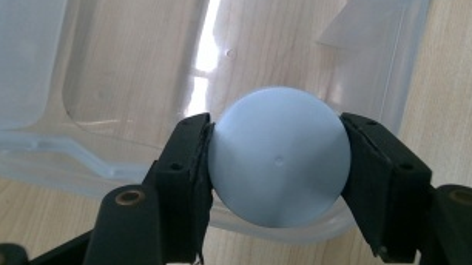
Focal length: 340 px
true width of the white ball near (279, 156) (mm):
36
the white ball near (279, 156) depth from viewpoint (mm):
81
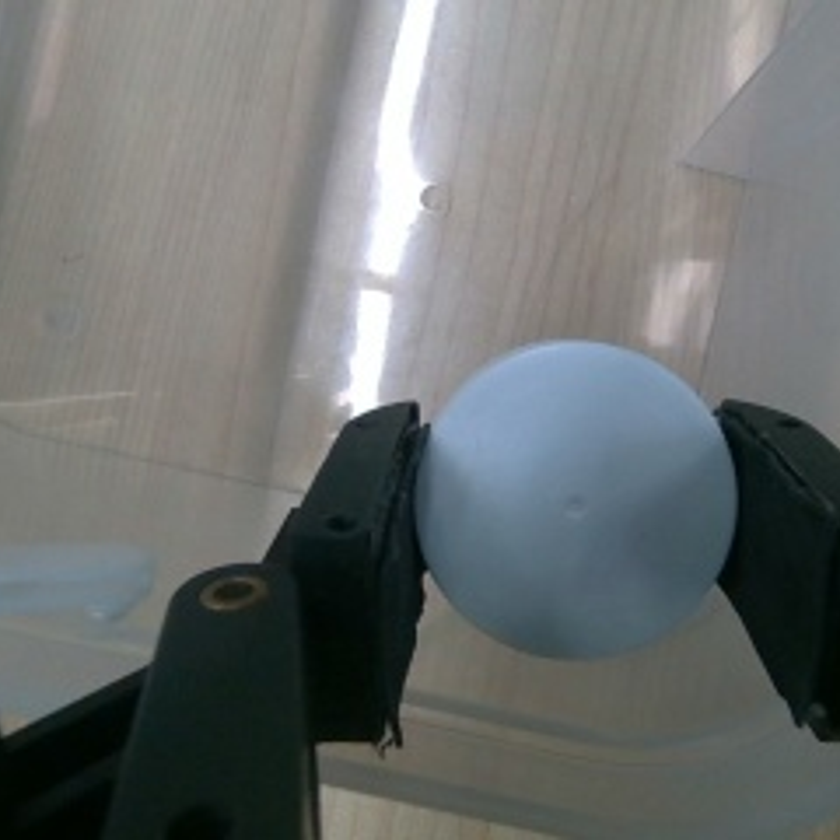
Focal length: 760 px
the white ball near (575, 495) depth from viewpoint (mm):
82
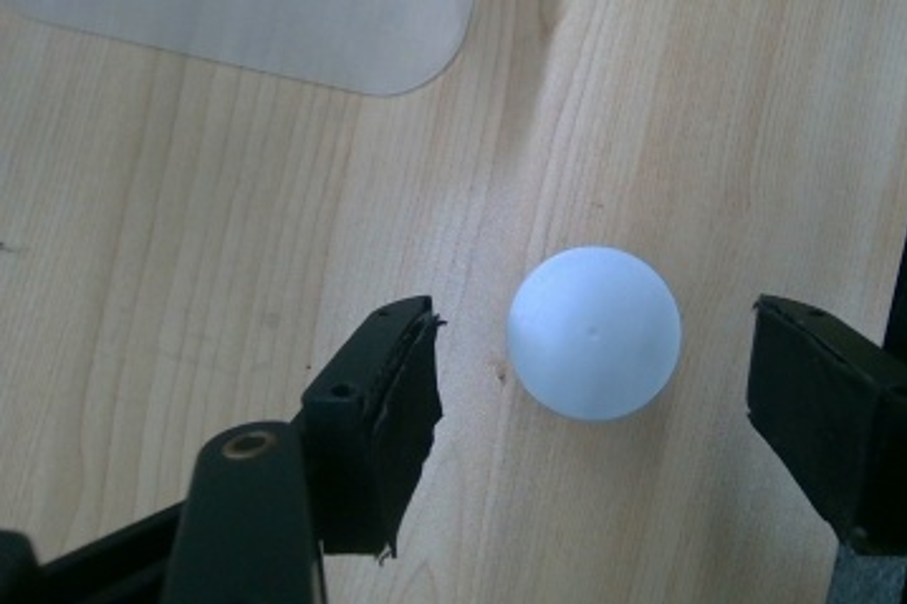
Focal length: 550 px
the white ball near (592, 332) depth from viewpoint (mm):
126
